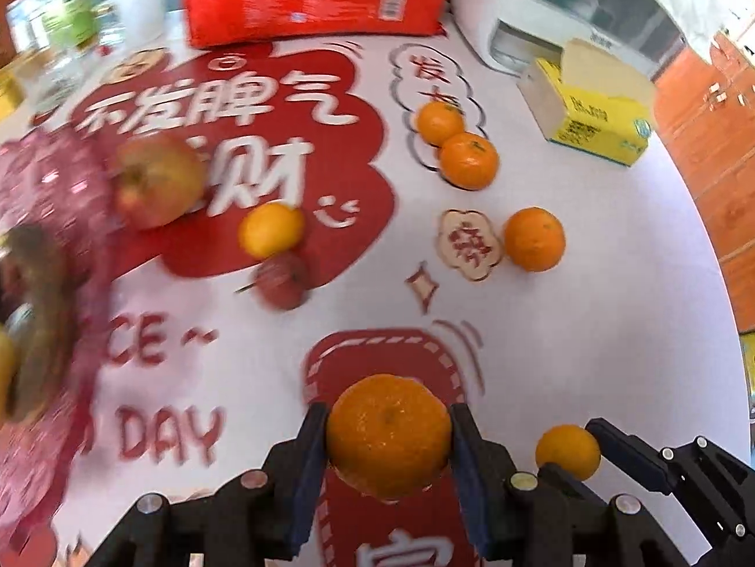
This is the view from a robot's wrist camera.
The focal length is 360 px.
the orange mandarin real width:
0.037m.
